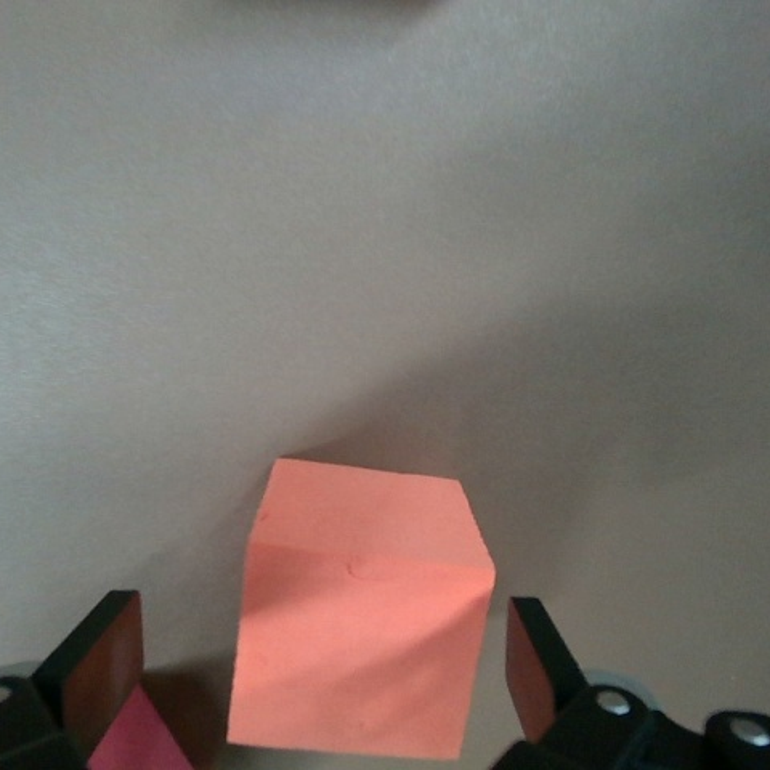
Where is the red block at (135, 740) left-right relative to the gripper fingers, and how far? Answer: Probably 6.7 centimeters to the left.
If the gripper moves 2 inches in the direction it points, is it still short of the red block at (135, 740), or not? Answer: No.
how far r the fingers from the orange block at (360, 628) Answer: I estimate 1.7 centimeters.
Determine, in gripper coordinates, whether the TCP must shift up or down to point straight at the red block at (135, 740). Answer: It's down.
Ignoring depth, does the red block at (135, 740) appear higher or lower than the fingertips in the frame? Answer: In the frame, the red block at (135, 740) appears lower than the fingertips.
